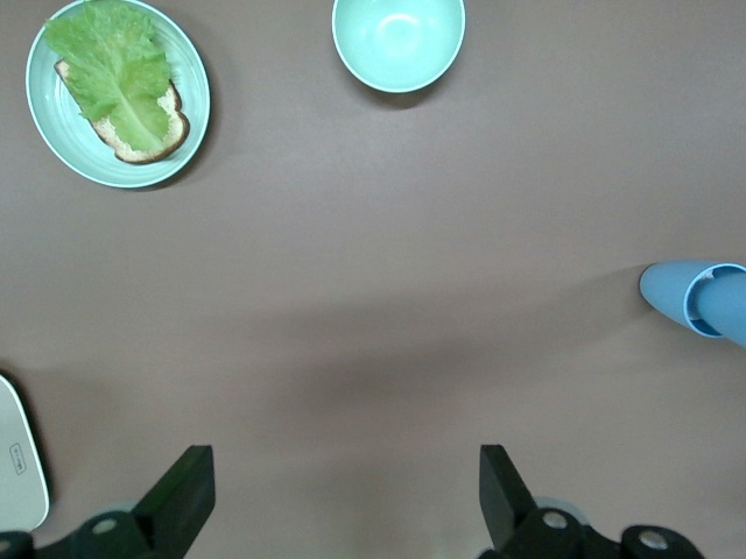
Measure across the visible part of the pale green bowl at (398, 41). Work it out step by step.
Actual size ~ 13.3 cm
Opposite edges: (336, 46), (461, 46)
Apparent size = 461 - 336 = 125 px
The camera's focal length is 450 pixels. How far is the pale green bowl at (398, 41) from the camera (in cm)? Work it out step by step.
Depth = focal length * actual size / apparent size = 450 * 13.3 / 125 = 47.9 cm
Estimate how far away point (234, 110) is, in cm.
52.4
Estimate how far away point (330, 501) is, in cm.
62.4
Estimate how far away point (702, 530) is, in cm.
63.4
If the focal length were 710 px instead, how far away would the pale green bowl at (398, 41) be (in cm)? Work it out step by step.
Depth = focal length * actual size / apparent size = 710 * 13.3 / 125 = 75.5 cm
